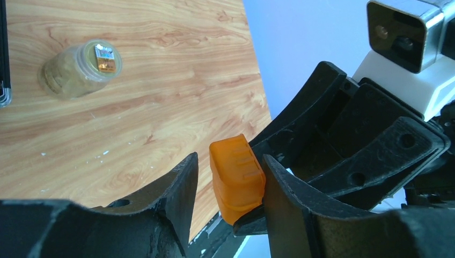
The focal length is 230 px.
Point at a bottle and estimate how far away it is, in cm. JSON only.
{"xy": [76, 73], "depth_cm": 22.5}
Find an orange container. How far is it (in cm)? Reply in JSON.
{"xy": [239, 177], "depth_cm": 13.0}
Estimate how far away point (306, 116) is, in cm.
17.4
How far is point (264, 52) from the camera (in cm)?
81.4
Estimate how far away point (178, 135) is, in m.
0.43
